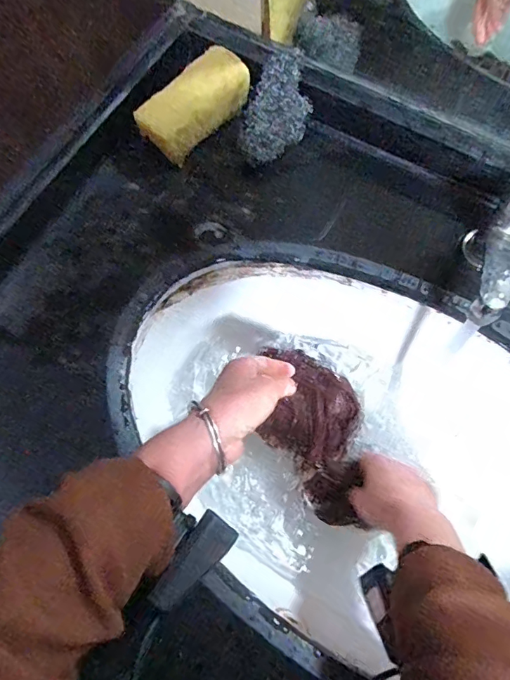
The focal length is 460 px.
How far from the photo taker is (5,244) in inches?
17.05

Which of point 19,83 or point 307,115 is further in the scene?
point 307,115

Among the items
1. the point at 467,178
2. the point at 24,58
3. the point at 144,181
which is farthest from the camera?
the point at 144,181

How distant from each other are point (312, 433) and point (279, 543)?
0.381 feet

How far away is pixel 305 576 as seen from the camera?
0.457 m

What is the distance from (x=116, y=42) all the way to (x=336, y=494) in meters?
0.501

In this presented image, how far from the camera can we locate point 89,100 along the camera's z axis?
1.437 feet

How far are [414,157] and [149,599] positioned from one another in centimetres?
43.2

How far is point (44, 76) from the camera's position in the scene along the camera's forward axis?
1.283 ft

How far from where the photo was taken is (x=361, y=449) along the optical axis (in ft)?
1.666

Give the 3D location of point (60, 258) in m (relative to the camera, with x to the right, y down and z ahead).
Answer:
(-0.199, -0.084, 0.472)

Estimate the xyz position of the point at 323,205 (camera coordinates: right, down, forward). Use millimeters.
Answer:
(69, -135, 461)

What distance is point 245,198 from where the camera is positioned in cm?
46.7

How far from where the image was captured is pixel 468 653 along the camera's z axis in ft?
0.878

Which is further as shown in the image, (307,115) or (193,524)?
(307,115)

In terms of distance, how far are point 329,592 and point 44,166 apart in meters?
0.491

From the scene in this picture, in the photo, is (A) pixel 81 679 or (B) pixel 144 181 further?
(B) pixel 144 181

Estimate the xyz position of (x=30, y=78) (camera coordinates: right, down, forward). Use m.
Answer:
(-0.186, -0.217, 0.381)

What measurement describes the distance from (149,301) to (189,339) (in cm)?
8.5

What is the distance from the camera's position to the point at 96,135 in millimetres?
457

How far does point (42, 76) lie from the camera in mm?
390

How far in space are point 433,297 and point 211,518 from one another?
285 millimetres

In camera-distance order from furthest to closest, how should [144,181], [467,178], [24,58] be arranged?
[144,181] → [467,178] → [24,58]
